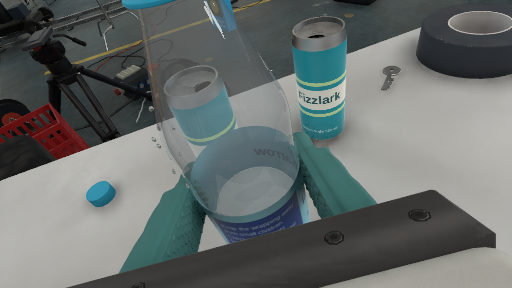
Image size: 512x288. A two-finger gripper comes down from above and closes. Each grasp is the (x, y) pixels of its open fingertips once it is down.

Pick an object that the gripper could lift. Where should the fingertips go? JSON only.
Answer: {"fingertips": [[85, 210], [120, 181]]}

